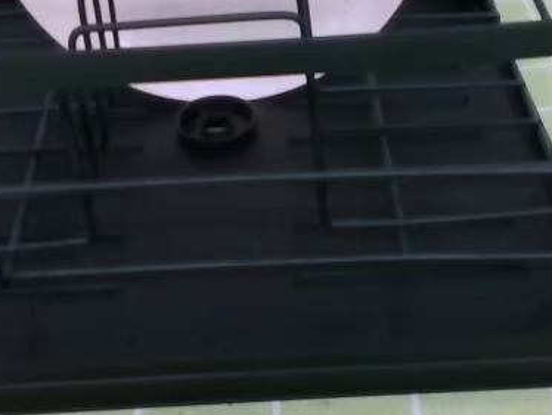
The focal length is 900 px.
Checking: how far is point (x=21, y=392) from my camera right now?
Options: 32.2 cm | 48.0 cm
32.2 cm
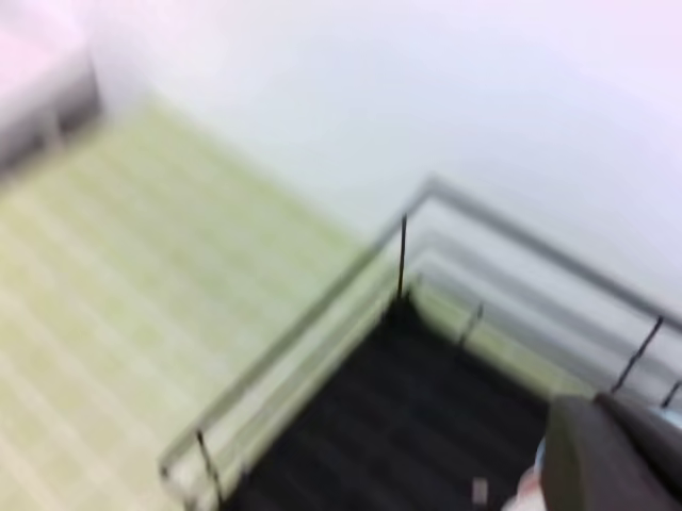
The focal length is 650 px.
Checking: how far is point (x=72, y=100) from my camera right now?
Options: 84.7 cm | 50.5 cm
84.7 cm
